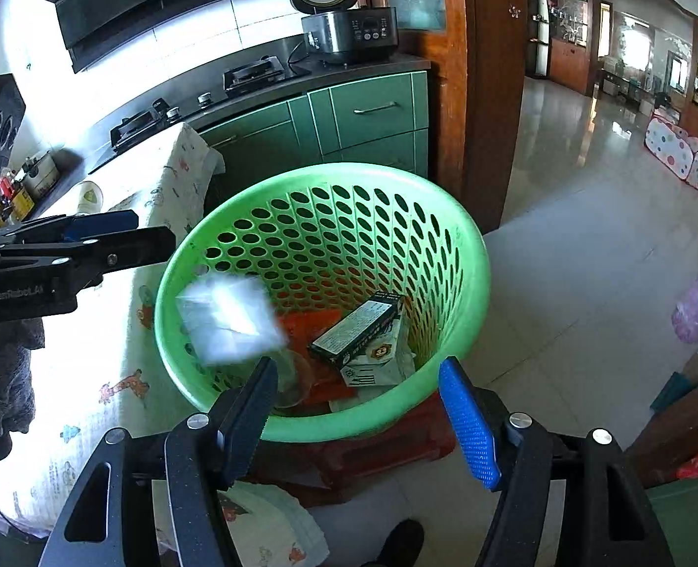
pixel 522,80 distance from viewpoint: 72 cm.
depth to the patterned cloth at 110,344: 18 cm.
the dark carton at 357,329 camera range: 33 cm.
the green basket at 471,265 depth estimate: 20 cm.
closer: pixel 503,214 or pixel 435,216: Pixel 435,216.
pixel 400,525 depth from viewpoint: 61 cm.
